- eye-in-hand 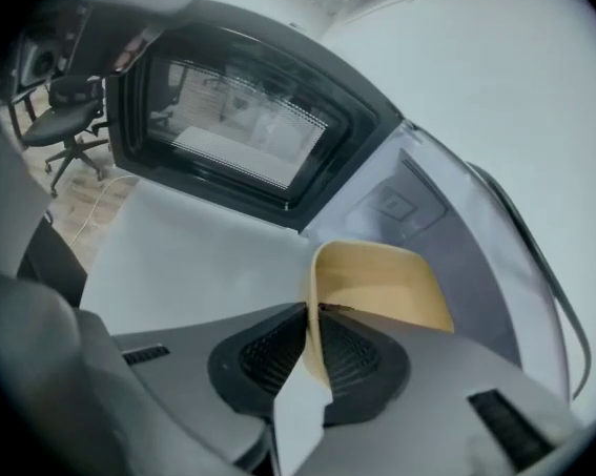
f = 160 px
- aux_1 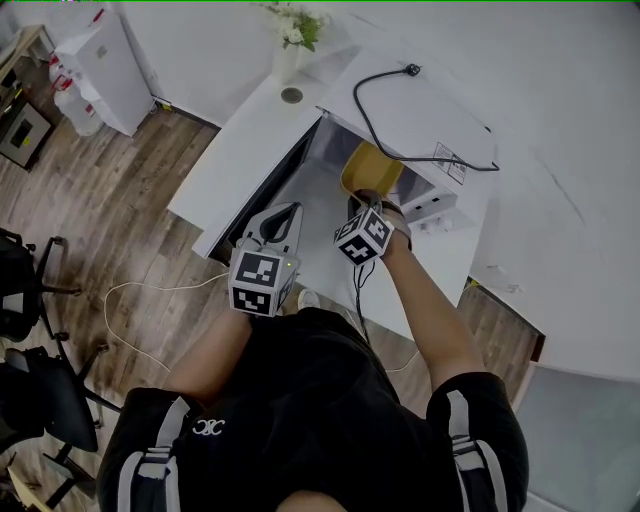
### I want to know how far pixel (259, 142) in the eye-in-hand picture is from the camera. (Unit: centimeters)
18.2 cm

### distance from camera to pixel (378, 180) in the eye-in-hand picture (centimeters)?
19.8 cm

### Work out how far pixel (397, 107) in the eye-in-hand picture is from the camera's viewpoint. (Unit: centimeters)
12.1 cm

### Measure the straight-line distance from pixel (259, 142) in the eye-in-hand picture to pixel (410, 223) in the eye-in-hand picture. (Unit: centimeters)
37.1 cm

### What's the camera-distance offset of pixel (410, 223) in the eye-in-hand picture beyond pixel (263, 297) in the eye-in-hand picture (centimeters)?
11.1 cm

